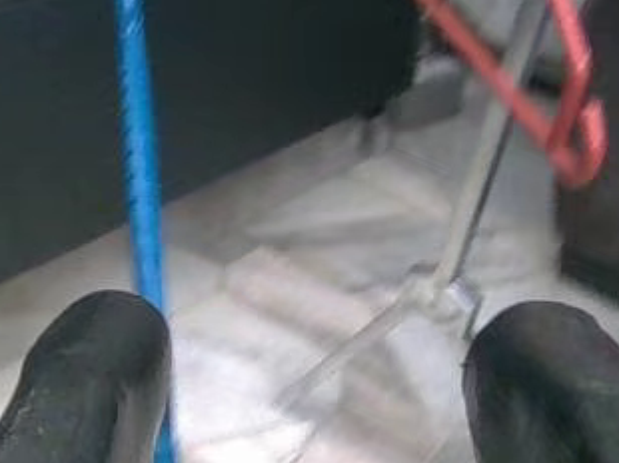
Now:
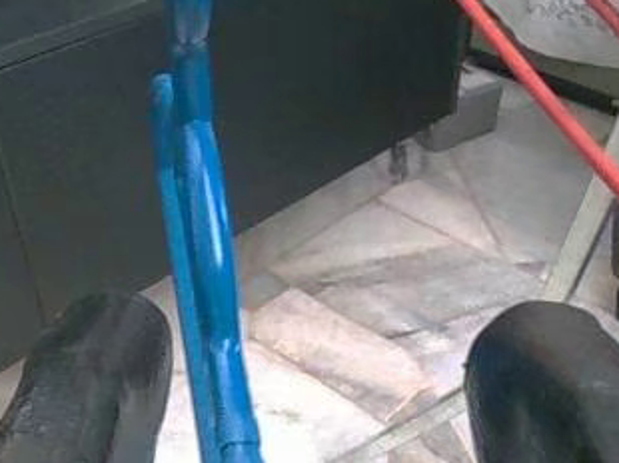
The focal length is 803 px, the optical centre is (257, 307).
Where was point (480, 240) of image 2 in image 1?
[438, 209]
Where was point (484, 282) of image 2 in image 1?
[439, 244]
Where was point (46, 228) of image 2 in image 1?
[32, 160]
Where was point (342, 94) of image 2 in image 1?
[305, 61]
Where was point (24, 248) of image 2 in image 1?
[12, 177]
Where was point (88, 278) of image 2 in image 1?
[69, 211]
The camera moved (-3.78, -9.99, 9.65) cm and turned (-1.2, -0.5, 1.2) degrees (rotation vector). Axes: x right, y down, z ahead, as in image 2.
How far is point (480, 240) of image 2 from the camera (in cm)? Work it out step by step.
In image 1: (438, 209)
Lens distortion: small
Corrected for the turn = (438, 209) rotated by (1.2, 0.5, -1.2) degrees = (444, 188)
Parallax in y = 188 - 240 = -52 px
Pixels from centre = 188 - 307 = -119 px
Depth = (focal length · move down - pixels from centre · move ahead) / parallax = (803 · (-9.99) - (-119) · 9.65) / (-52) = (-8021.97 - (-1148.35)) / (-52) = -6873.62 / (-52) = 132.2 cm
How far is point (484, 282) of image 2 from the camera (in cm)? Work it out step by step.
In image 1: (439, 244)
Lens distortion: small
Corrected for the turn = (439, 244) rotated by (1.2, 0.5, -1.2) degrees = (445, 223)
Parallax in y = 223 - 282 = -59 px
Pixels from centre = 223 - 307 = -84 px
Depth = (focal length · move down - pixels from centre · move ahead) / parallax = (803 · (-9.99) - (-84) · 9.65) / (-59) = (-8021.97 - (-810.6)) / (-59) = -7211.37 / (-59) = 122.2 cm
